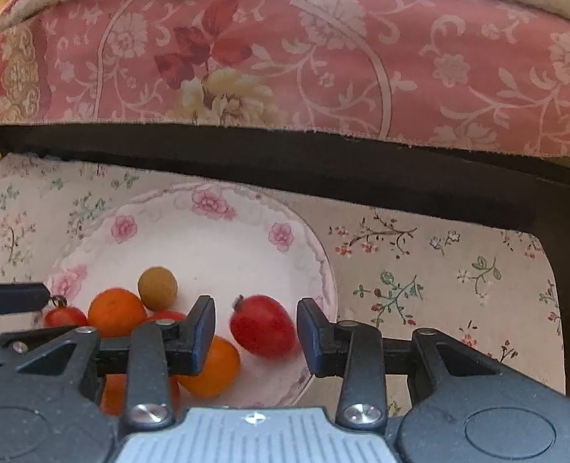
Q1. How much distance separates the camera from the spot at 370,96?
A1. 21.6cm

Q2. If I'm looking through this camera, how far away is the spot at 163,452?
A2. 4.4cm

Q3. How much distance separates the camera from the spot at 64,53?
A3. 26.8cm

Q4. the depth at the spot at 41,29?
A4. 26.0cm

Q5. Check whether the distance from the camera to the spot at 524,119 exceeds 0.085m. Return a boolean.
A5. true

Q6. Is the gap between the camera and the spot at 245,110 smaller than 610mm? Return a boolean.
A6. true

